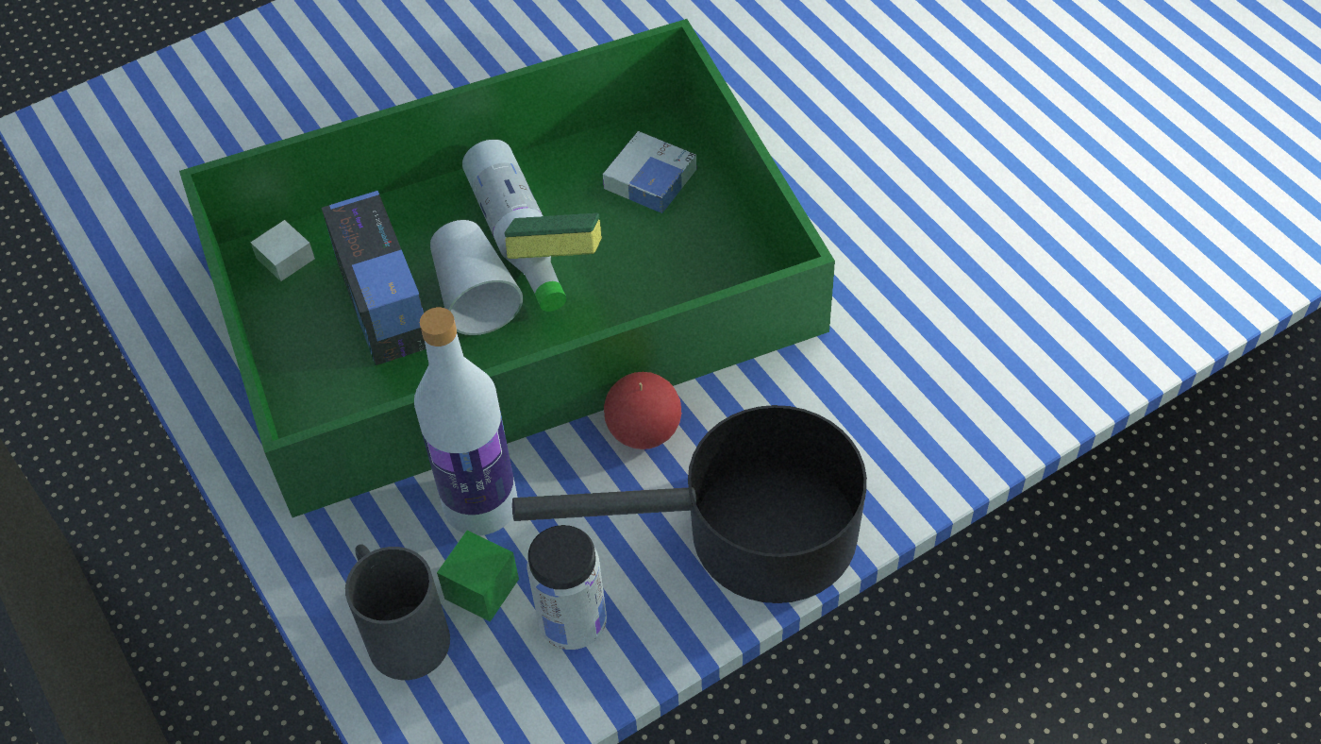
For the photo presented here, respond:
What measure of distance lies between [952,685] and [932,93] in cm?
93.4

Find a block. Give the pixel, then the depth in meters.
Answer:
[282,250], 1.814 meters

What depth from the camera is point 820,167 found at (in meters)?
1.902

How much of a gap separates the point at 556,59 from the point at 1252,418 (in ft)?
4.751

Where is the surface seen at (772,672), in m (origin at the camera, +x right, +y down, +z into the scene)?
(0.169, 0.454, 2.447)

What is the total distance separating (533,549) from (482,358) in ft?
1.144

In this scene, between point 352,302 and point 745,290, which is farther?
point 352,302

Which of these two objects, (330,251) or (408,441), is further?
(330,251)

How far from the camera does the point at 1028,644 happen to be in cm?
246.0

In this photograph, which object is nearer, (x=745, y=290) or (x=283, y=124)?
(x=745, y=290)

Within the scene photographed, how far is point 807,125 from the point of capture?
6.375 ft

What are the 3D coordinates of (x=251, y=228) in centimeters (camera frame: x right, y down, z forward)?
(-47.0, -16.5, 186.0)

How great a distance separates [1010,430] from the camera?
65.95 inches

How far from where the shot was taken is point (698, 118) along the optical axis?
1.938m

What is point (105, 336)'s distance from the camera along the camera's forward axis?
287.6 cm

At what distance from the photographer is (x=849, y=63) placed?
6.569ft

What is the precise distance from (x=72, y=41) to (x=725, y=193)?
200.1 cm

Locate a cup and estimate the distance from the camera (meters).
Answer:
[469, 269], 1.718 meters

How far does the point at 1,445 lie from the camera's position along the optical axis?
92.03 inches
